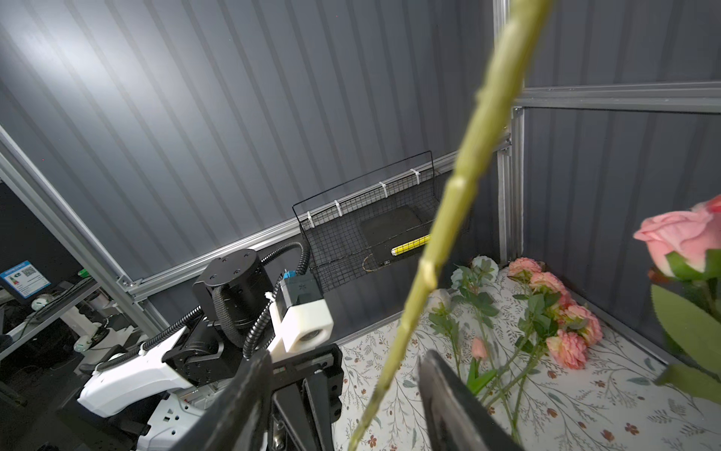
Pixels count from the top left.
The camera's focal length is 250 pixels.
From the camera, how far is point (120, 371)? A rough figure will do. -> About 33 centimetres.
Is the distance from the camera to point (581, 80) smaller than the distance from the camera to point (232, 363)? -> No.
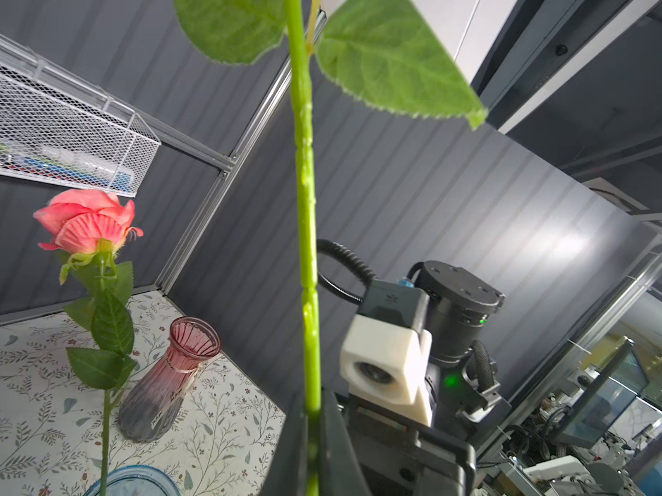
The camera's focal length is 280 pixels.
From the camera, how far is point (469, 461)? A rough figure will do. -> About 15 centimetres.
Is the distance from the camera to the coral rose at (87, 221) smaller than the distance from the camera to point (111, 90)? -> Yes.
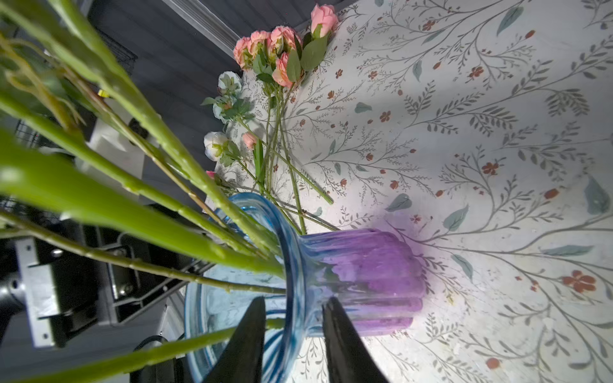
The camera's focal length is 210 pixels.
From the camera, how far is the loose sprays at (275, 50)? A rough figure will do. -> About 49 centimetres.
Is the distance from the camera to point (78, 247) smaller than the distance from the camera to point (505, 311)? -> Yes.
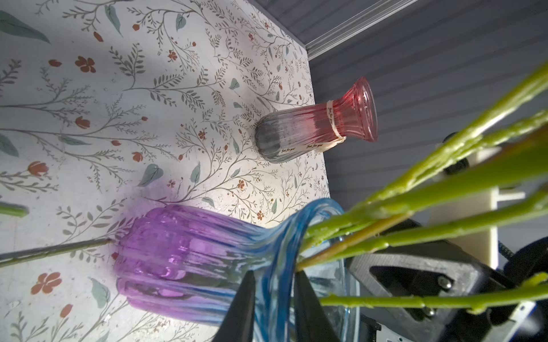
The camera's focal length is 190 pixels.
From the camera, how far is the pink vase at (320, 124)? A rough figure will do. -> About 32 centimetres.
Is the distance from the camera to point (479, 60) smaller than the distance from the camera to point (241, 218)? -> No.
